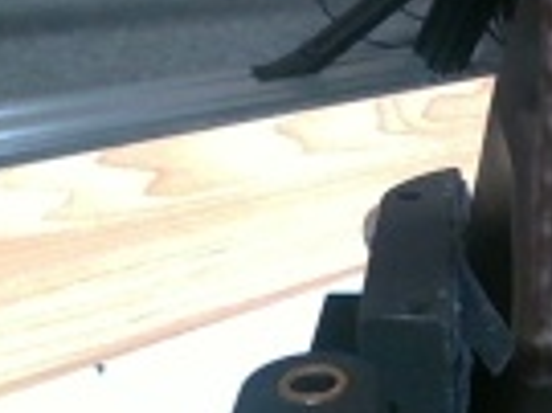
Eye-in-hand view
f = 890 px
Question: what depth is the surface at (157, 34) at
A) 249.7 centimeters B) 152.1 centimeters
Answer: B)

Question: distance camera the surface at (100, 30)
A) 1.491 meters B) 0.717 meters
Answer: A)

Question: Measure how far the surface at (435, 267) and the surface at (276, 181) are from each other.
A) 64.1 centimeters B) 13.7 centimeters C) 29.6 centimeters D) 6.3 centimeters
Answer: C)

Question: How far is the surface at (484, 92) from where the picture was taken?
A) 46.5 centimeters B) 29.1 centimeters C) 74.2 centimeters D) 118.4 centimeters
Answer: A)

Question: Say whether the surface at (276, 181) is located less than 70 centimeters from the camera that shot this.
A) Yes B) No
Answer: A)

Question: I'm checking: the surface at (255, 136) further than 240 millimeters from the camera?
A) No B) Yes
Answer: B)

